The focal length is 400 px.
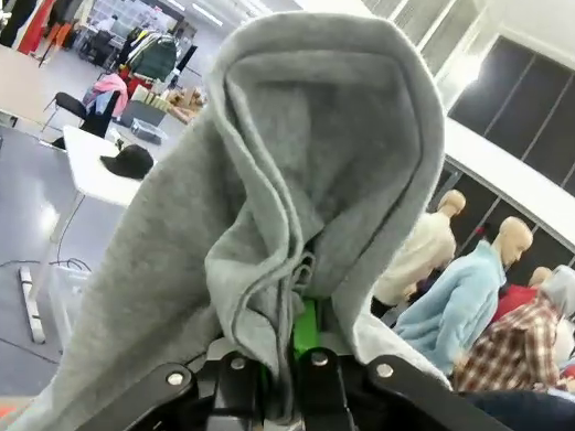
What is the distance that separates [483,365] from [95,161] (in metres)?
1.974

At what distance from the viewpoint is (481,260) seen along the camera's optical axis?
5.259 feet

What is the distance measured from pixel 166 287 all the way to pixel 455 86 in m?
5.247

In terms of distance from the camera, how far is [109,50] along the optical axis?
16.970 ft

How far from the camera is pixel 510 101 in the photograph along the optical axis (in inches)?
170.80

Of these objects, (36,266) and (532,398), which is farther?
(36,266)

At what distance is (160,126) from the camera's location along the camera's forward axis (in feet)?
17.261

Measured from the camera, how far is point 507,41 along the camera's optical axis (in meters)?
4.457

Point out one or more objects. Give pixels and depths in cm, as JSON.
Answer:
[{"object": "grey fabric", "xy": [301, 194], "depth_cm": 12.5}]

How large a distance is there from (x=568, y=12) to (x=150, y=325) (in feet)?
14.281

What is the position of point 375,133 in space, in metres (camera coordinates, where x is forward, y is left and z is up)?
(0.121, -0.027, 0.025)

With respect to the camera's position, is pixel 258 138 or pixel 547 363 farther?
pixel 547 363

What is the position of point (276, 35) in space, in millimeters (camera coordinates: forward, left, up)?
(111, 3, 53)

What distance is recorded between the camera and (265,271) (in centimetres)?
11.3

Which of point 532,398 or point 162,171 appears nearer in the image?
point 162,171

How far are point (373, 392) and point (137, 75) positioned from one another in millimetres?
5438

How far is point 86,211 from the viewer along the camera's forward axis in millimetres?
2800

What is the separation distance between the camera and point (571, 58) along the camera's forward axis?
349.5 cm
